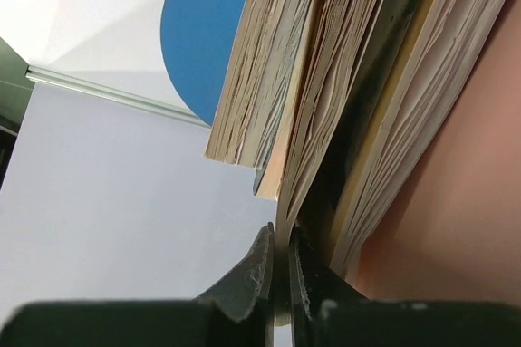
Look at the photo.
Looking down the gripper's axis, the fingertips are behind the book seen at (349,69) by 17 mm.
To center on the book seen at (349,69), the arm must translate right.
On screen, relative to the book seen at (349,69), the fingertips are lower.
